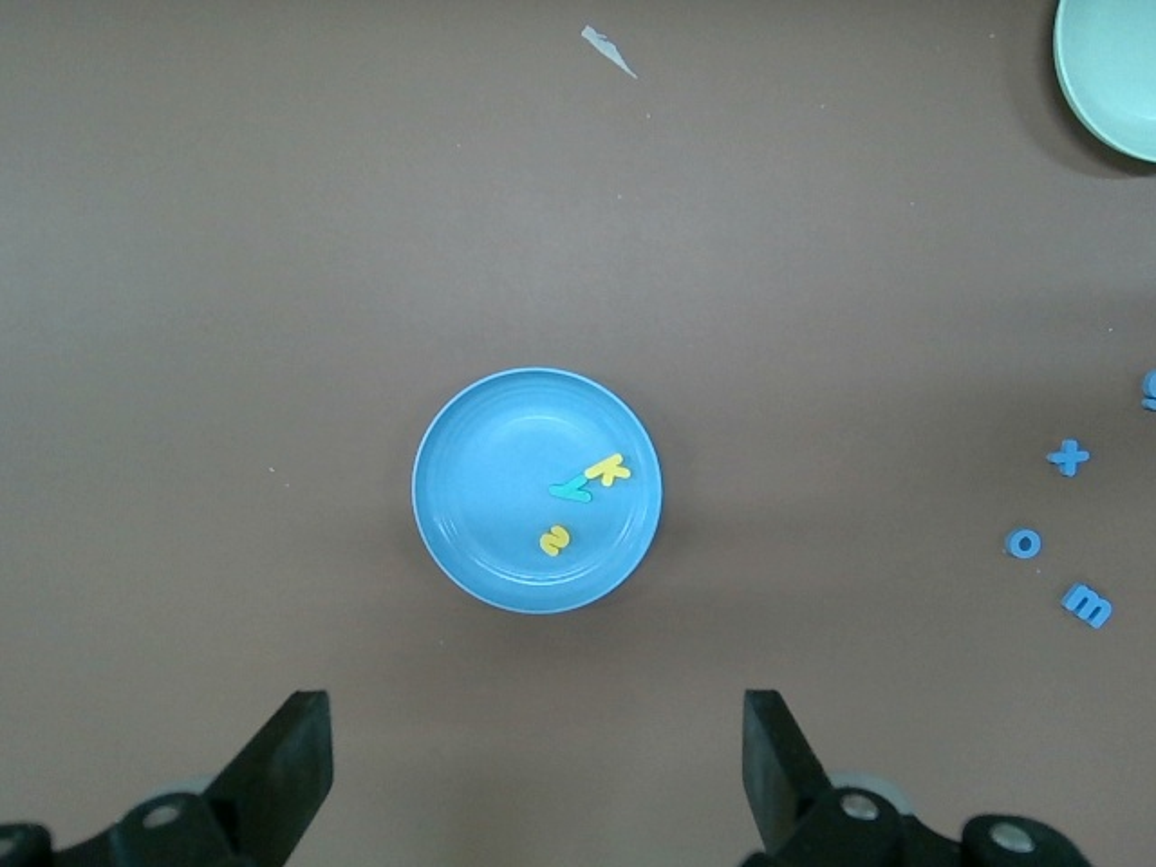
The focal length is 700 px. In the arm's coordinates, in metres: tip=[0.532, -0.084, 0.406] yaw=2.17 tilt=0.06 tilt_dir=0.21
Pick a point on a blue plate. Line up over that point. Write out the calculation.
Blue plate: pixel (508, 452)
Spot straight below the gripper: (582, 445)
Offset right in the picture ≈ -0.060 m
Offset up in the picture ≈ -0.005 m
Picture right, in the arm's axes = (cos(yaw), sin(yaw)) = (cos(2.17), sin(2.17)) = (-0.564, 0.826)
Picture up, in the arm's axes = (-sin(yaw), cos(yaw)) = (-0.826, -0.564)
Move = offset right * picture right + offset up * picture up = -0.060 * (-0.564, 0.826) + (-0.005) * (-0.826, -0.564) = (0.038, -0.047) m
Target = tip + move = (0.532, -0.084) + (0.038, -0.047) = (0.570, -0.131) m
Distance to move = sqrt(0.038^2 + (-0.047)^2) = 0.060 m
Lined up already (within 0.02 m)? 0.060 >= 0.02, so no
